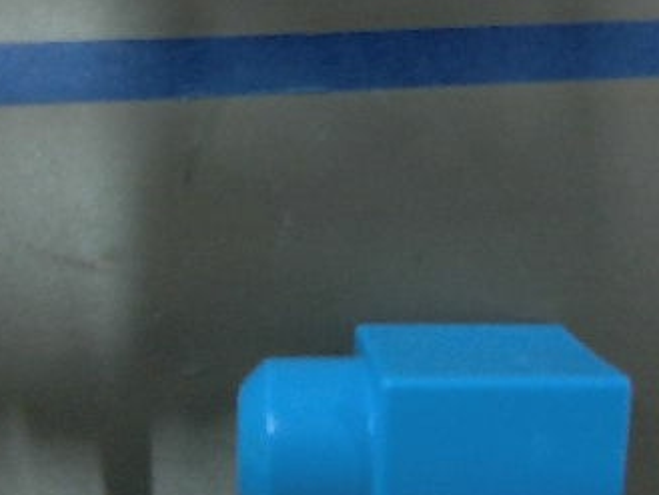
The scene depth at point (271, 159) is 15.9 cm.
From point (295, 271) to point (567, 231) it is 4.9 cm.
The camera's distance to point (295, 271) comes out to 16.3 cm.
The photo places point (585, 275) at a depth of 16.9 cm.
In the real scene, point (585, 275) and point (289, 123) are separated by 6.0 cm, point to point.
